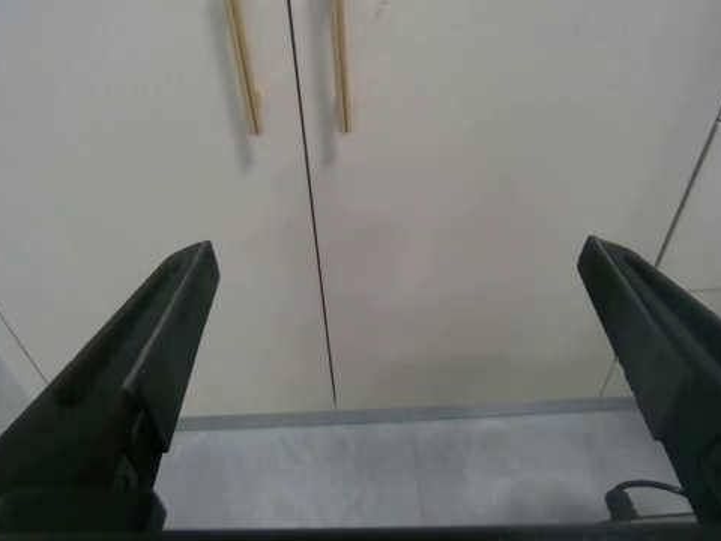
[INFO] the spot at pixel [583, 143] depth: 48 centimeters
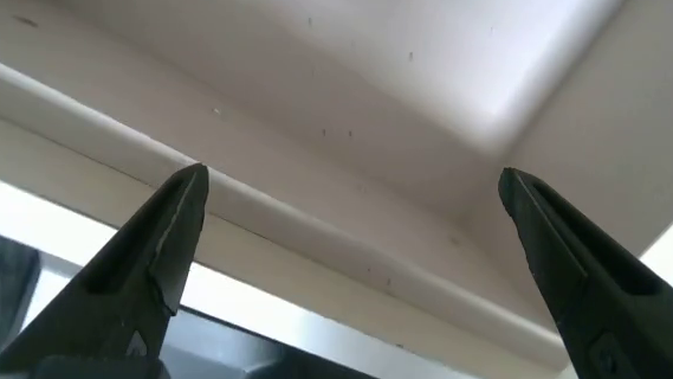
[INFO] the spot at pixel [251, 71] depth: 26 centimeters
